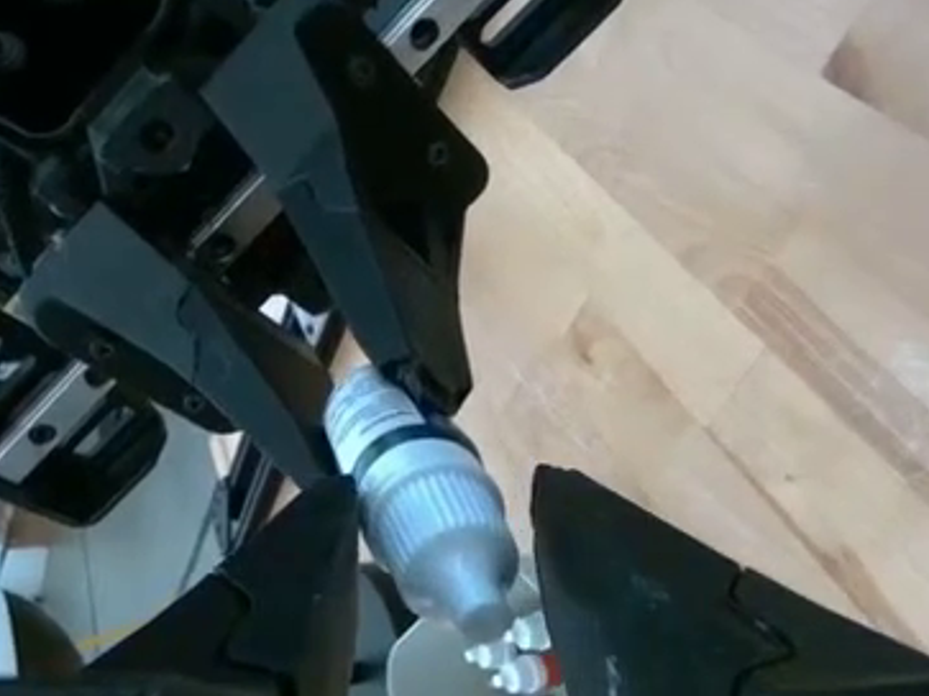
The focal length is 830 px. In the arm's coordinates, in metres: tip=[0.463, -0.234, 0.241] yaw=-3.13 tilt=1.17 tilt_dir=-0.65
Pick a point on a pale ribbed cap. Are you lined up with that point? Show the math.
Pale ribbed cap: pixel (418, 505)
Going straight down, the gripper lands at: (439, 491)
Offset right in the picture ~ 0.007 m, ignoring height (the point only appears left of the landing spot because of the viewpoint)
Offset up in the picture ~ -0.003 m
Picture right, in the arm's axes = (cos(yaw), sin(yaw)) = (cos(-3.13), sin(-3.13)) = (-1.000, -0.012)
Picture up, in the arm's axes = (-sin(yaw), cos(yaw)) = (0.012, -1.000)
Move = offset right * picture right + offset up * picture up = 0.007 * (-1.000, -0.012) + (-0.003) * (0.012, -1.000) = (-0.007, 0.003) m
New position = tip + move = (0.463, -0.234) + (-0.007, 0.003) = (0.456, -0.231) m
Distance to move = sqrt((-0.007)**2 + 0.003**2) = 0.008 m
Lined up (within 0.02 m)? 0.008 < 0.02, so yes
